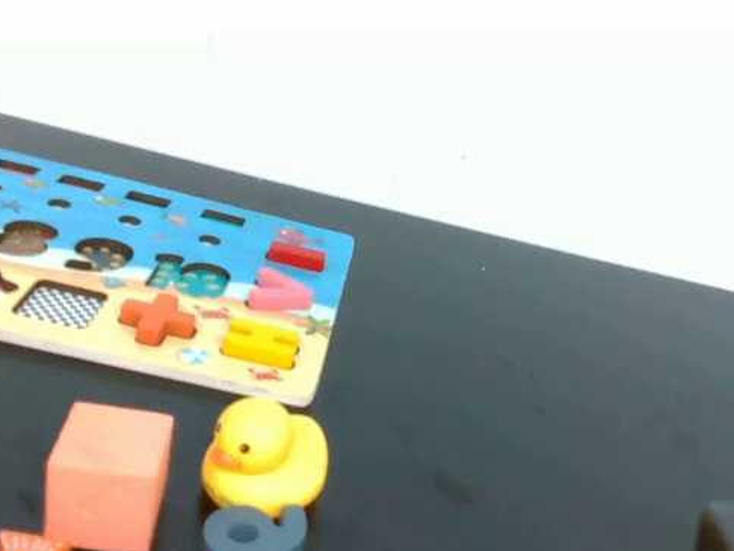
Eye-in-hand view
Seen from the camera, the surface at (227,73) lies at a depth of 55.4 centimeters.
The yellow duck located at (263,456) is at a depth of 30.9 centimeters.
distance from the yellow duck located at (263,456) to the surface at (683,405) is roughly 23.3 centimeters
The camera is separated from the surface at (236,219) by 49.3 centimeters.
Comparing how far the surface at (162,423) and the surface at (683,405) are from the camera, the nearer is the surface at (162,423).
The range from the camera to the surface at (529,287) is 51.4 centimeters.
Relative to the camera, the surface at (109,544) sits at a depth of 29.5 centimeters.
